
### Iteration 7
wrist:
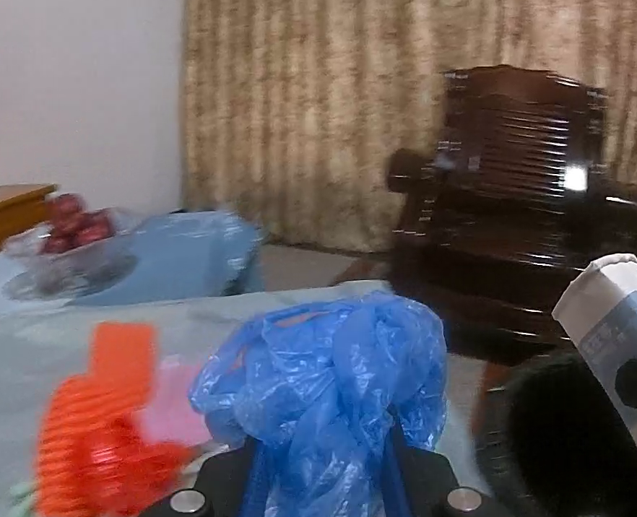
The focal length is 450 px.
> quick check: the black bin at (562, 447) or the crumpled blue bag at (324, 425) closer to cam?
the crumpled blue bag
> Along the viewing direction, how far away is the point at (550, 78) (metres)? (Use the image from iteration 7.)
1.58 meters
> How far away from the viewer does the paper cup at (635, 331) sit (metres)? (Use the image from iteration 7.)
0.14 meters

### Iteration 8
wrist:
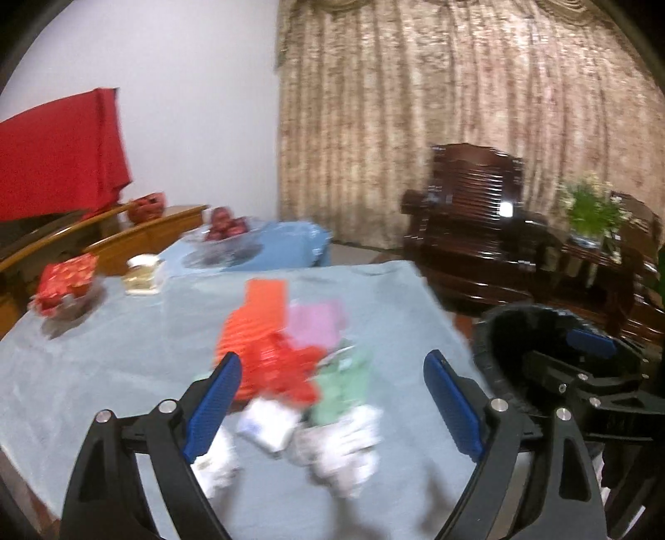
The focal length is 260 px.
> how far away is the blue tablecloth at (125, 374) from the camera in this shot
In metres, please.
0.28 meters
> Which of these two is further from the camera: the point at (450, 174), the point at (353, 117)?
the point at (353, 117)
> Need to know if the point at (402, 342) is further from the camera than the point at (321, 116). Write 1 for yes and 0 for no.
0
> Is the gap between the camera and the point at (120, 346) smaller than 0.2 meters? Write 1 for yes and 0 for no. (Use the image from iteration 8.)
0
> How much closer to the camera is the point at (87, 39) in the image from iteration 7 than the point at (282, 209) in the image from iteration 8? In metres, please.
0.85 meters

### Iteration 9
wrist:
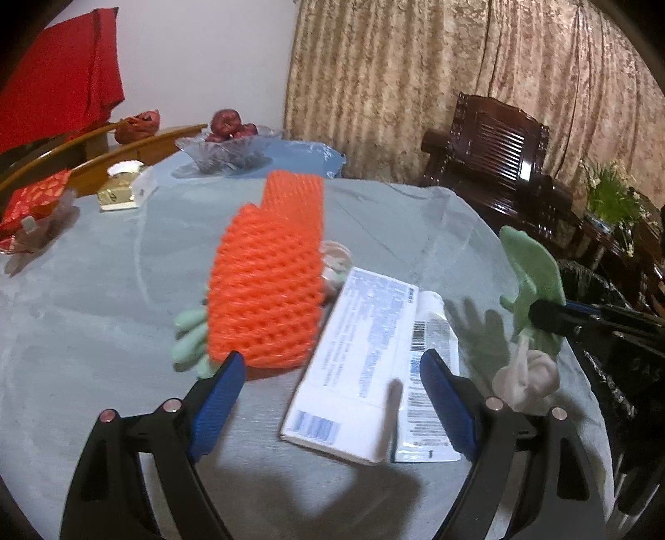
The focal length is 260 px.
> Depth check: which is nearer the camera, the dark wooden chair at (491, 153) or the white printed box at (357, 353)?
the white printed box
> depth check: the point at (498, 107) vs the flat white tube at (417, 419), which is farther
the point at (498, 107)
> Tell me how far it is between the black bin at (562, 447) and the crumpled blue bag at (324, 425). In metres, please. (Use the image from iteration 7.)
0.45 meters

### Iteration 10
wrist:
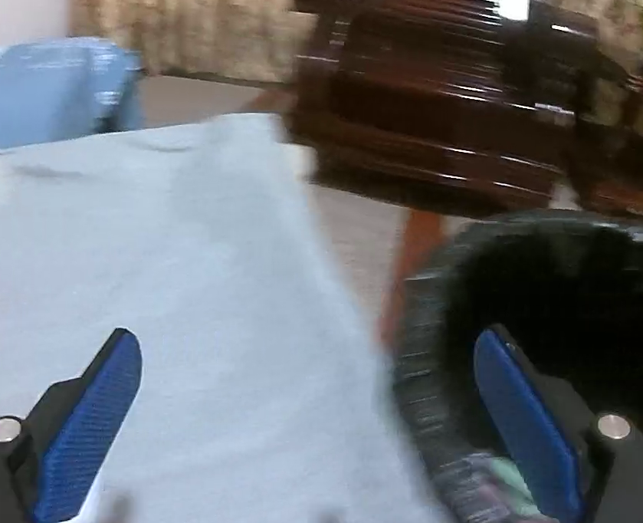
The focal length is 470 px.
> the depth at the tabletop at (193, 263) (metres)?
0.32 meters
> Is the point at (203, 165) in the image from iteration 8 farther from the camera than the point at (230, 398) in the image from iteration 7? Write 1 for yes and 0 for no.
1
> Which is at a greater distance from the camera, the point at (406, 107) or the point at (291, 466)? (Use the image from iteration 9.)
the point at (406, 107)
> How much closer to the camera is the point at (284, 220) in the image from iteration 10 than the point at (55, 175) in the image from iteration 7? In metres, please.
1.43 meters
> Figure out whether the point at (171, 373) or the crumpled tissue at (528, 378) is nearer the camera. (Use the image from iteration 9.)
the crumpled tissue at (528, 378)
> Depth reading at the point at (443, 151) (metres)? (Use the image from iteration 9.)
1.05 meters
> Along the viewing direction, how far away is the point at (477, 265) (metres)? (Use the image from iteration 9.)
0.29 meters
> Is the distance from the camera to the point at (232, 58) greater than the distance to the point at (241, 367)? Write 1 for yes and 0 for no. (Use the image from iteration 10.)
1
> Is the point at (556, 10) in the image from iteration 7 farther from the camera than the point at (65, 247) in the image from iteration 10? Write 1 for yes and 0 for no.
1
